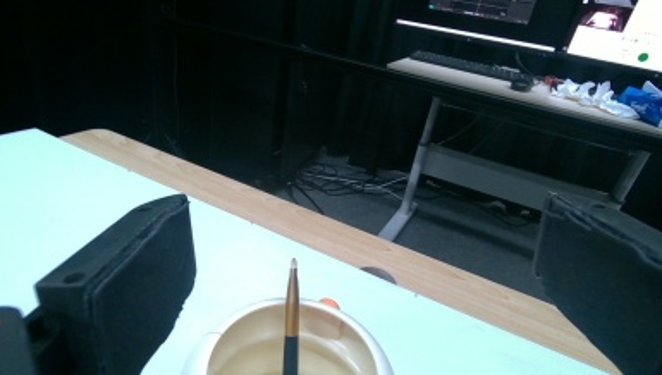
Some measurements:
front-most of pixel x=429, y=239, pixel x=134, y=145: pixel x=134, y=145
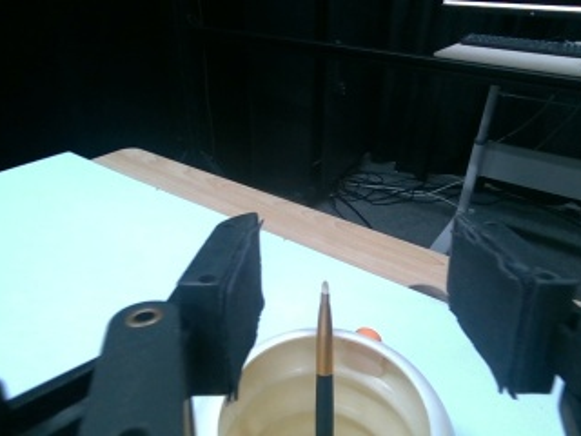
front-most of pixel x=140, y=82, pixel x=367, y=82: pixel x=140, y=82
